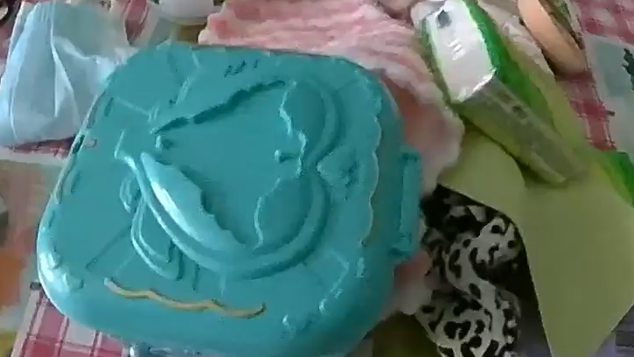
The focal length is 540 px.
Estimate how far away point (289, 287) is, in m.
0.103
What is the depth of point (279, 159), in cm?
11.4
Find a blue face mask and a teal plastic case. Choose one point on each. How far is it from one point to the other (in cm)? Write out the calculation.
Blue face mask: at (66, 42), depth ≈ 22.5 cm
Teal plastic case: at (232, 220), depth ≈ 10.8 cm
Gap in the image plane ≈ 12.5 cm
Depth gap = 22.5 − 10.8 = 11.7 cm
Total distance = √(gap in the image plane² + depth gap²) = √(12.5² + 11.7²) = 17.1 cm
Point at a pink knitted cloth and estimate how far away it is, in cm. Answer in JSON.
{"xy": [333, 18], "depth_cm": 24.7}
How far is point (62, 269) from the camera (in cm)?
10.6
